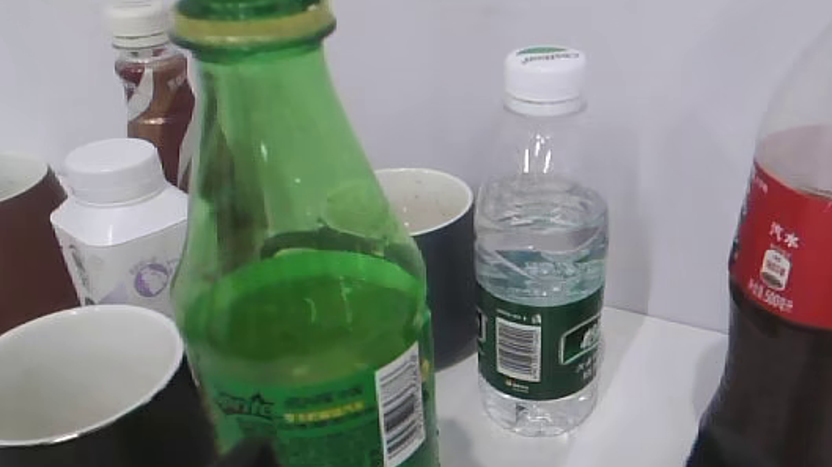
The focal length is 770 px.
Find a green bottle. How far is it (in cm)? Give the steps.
Position in the image: (304, 316)
Endpoints: (191, 364), (429, 336)
Span in pixels = √((429 - 191)² + (364 - 336)²) = 240 px
Real span ≈ 5.4 cm
Distance from the camera = focal length × real span / span in pixels = 770 × 5.4 / 240 = 17.3 cm
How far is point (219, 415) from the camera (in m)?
0.178
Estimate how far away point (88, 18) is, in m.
0.486
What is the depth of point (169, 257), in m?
0.352
